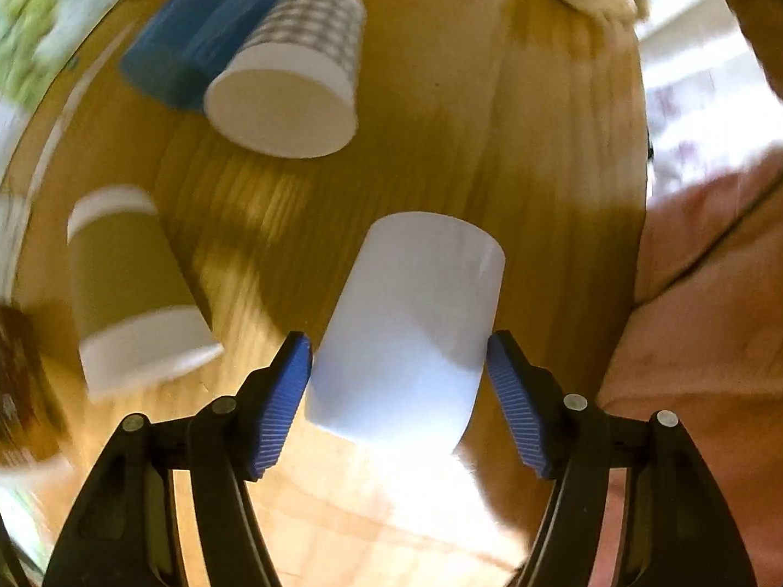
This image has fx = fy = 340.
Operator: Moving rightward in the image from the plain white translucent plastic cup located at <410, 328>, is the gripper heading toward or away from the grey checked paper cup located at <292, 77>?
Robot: away from
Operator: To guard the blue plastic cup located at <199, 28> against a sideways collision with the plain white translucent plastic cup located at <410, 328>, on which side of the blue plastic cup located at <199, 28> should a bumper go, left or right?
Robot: right
